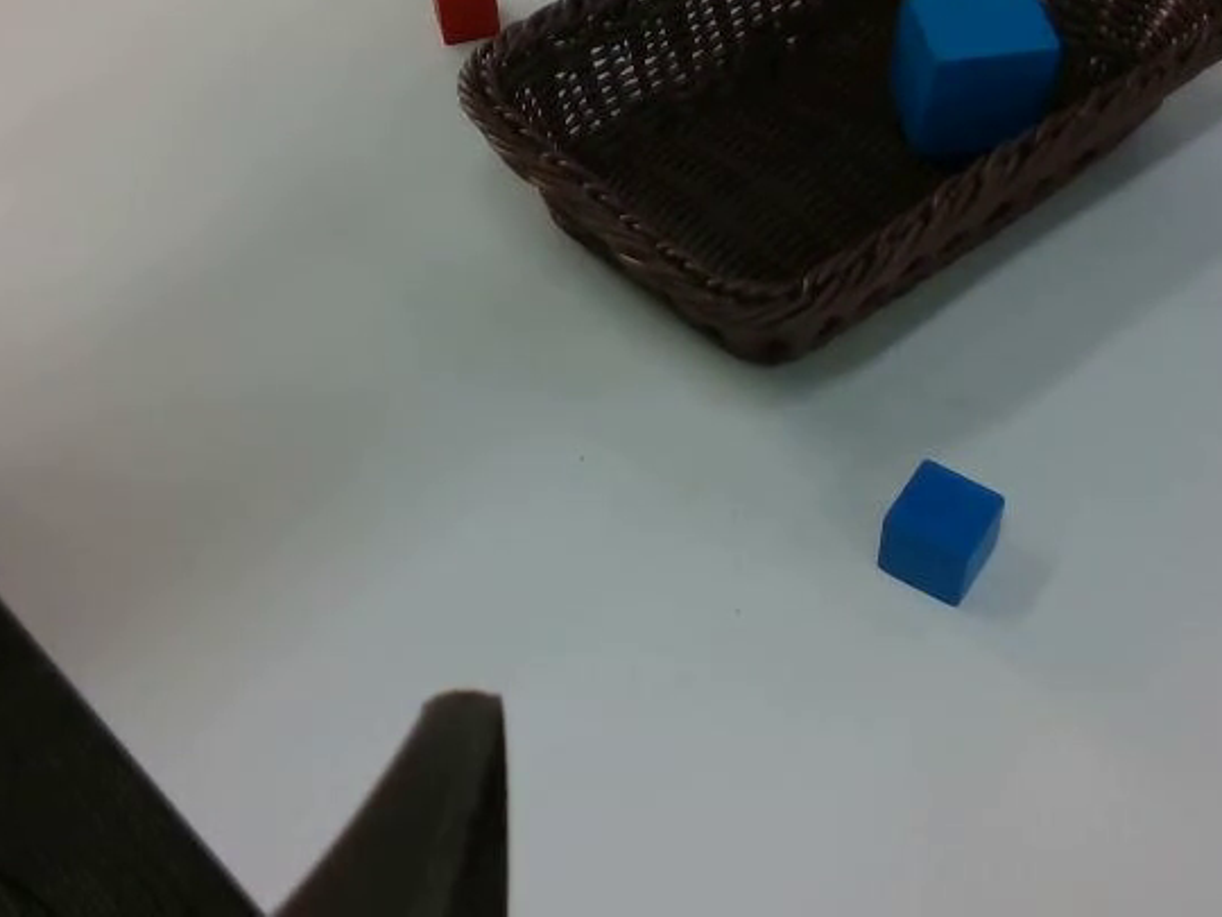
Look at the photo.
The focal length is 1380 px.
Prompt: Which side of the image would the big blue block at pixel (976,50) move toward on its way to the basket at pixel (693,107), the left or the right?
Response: left

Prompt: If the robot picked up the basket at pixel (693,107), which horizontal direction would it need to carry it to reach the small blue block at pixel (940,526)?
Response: right

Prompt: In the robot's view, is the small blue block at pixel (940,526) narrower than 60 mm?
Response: Yes.

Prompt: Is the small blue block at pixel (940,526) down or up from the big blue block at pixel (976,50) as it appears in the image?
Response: down

